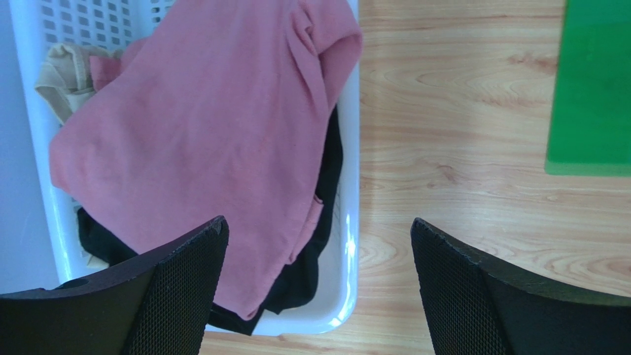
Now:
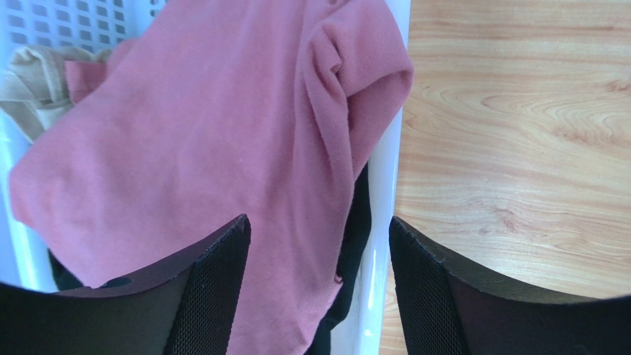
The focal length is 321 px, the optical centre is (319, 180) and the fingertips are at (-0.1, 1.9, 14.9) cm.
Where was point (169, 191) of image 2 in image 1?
[181, 147]
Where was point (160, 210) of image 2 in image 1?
[175, 162]
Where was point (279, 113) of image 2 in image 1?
[266, 78]
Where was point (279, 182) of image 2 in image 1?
[267, 131]
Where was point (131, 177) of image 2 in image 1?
[150, 140]
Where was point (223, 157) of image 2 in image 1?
[224, 118]
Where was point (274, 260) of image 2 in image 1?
[263, 191]
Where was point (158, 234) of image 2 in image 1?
[175, 179]
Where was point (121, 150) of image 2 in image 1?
[140, 121]
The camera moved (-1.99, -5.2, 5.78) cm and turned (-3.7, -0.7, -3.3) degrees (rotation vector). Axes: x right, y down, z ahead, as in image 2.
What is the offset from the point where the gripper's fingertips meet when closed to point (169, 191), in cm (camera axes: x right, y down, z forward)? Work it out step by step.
In image 1: (181, 147)
Lens distortion: small
Corrected for the turn = (181, 147) rotated by (3.7, 0.7, 3.3) degrees = (187, 118)
Shift in y = 118 - 191 = -73 px
Pixels from centre = 118 - 180 = -62 px
Depth = (focal length * move down - pixels from centre * move ahead) / shift = (321 * (-5.2) - (-62) * 5.78) / (-73) = (-1669.2 - (-358.36)) / (-73) = -1310.84 / (-73) = 18.0 cm
Right of the camera = (x - centre x) * depth / focal length = (169 - 319) * 18.0 / 321 = -8.4 cm
Down from the camera = (y - centre y) * depth / focal length = (191 - 180) * 18.0 / 321 = 0.6 cm
From the fingertips = (right, down, depth) - fingertips = (-8.4, 0.6, 18.0) - (-0.1, 1.9, 14.9) = (-8.3, -1.3, 3.1) cm
Is that point where the fingertips would close? no
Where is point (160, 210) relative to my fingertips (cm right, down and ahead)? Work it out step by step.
In image 1: (175, 162)
Lens distortion: small
Corrected for the turn = (175, 162) rotated by (3.7, 0.7, 3.3) degrees = (181, 133)
Shift in y = 133 - 210 = -77 px
Pixels from centre = 133 - 180 = -47 px
Depth = (focal length * move down - pixels from centre * move ahead) / shift = (321 * (-5.2) - (-47) * 5.78) / (-77) = (-1669.2 - (-271.66)) / (-77) = -1397.54 / (-77) = 18.1 cm
Right of the camera = (x - centre x) * depth / focal length = (160 - 319) * 18.1 / 321 = -9.0 cm
Down from the camera = (y - centre y) * depth / focal length = (210 - 180) * 18.1 / 321 = 1.7 cm
From the fingertips = (right, down, depth) - fingertips = (-9.0, 1.7, 18.1) - (-0.1, 1.9, 14.9) = (-8.9, -0.2, 3.2) cm
Is that point where the fingertips would close? no
